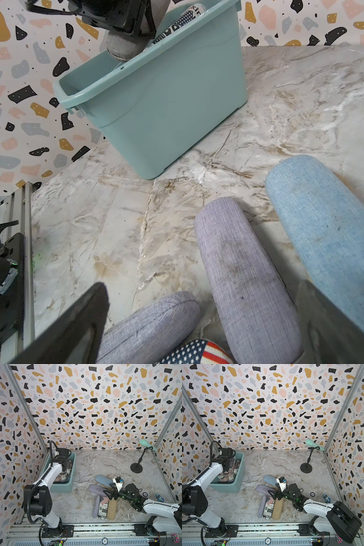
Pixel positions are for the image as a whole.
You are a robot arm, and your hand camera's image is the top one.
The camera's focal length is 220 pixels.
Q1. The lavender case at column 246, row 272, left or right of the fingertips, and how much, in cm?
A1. I'd say 3.8 cm to the right.

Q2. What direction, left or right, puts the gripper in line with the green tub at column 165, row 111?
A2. It's left for the green tub at column 165, row 111.

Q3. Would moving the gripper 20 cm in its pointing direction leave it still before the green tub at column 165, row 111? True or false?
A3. true

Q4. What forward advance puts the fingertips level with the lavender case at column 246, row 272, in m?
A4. 0.071 m from the fingertips.

